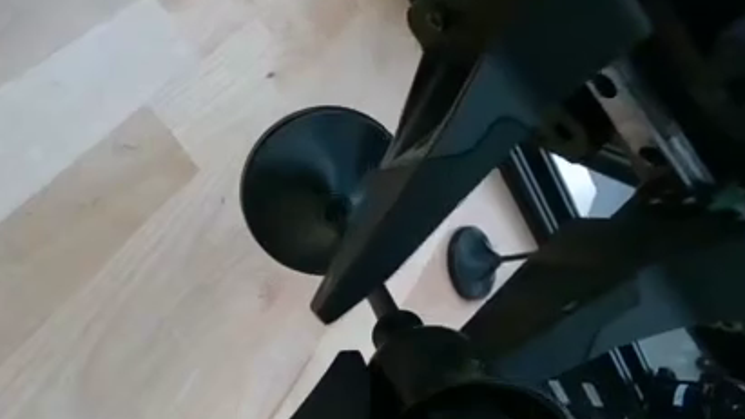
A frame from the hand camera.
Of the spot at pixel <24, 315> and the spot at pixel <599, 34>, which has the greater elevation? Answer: The spot at pixel <599, 34>
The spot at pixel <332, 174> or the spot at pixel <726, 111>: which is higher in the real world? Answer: The spot at pixel <726, 111>
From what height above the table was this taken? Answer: About 29.8 cm
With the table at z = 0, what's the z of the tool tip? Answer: About 22.3 cm
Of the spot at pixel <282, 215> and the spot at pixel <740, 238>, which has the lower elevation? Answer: The spot at pixel <282, 215>
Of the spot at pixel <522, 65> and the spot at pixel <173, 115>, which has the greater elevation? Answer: The spot at pixel <522, 65>
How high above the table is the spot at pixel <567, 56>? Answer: About 25.6 cm
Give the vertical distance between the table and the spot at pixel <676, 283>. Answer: About 26.1 cm
